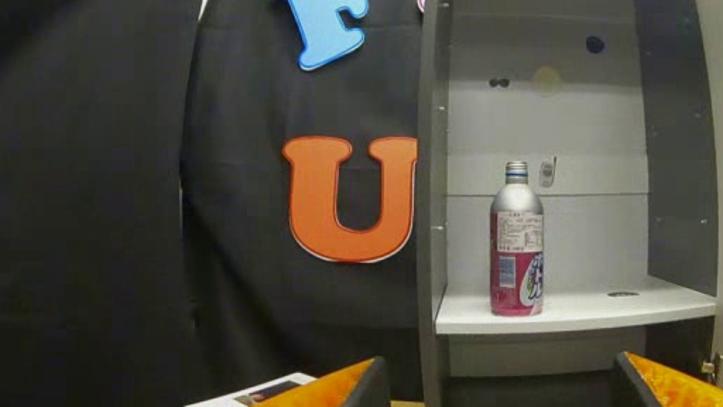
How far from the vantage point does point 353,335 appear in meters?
0.922

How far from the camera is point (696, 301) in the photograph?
0.424 meters

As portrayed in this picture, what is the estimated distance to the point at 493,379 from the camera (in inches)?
27.38

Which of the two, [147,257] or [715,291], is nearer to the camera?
[715,291]

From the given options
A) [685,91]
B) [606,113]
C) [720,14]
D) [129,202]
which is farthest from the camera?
[129,202]

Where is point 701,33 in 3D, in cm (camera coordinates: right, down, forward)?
(41.0, -24.4, 40.7)

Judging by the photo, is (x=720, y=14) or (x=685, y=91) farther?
(x=685, y=91)

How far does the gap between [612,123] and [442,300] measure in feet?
1.416

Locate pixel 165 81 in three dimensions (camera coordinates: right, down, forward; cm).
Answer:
(-47.1, -29.0, 94.3)

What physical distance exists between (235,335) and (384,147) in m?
0.606

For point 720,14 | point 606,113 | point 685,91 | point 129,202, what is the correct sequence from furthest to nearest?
point 129,202
point 606,113
point 685,91
point 720,14

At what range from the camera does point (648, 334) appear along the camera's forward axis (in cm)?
61.6

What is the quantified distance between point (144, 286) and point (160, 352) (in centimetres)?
16.6

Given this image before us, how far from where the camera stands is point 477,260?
70.3cm

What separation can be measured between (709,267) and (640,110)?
353 mm

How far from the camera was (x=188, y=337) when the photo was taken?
968mm

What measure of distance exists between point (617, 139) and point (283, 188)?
68.3 cm

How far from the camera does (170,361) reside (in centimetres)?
91.2

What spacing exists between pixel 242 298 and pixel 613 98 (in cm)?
90.2

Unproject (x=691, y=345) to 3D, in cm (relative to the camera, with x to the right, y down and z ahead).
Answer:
(41.5, 23.5, 45.8)

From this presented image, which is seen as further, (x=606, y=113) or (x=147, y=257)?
(x=147, y=257)

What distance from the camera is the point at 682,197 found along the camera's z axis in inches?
19.84

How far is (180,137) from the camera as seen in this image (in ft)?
3.242
